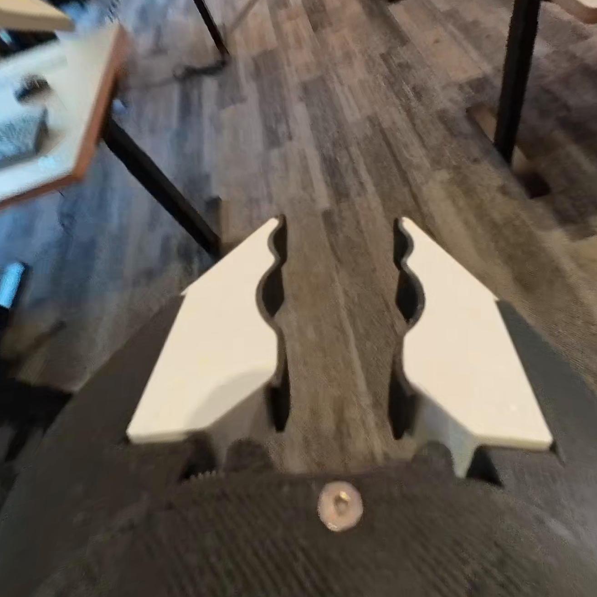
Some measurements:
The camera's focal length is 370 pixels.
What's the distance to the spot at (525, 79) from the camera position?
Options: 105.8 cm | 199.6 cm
105.8 cm
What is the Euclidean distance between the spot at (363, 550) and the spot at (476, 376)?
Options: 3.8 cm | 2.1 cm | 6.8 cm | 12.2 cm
3.8 cm
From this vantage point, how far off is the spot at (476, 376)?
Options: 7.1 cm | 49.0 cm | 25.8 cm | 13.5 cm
7.1 cm
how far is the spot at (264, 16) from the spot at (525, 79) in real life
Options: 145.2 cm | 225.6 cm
225.6 cm
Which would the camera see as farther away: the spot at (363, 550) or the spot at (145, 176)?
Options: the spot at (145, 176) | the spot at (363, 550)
the spot at (145, 176)
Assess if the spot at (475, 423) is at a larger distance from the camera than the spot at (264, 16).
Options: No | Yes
No
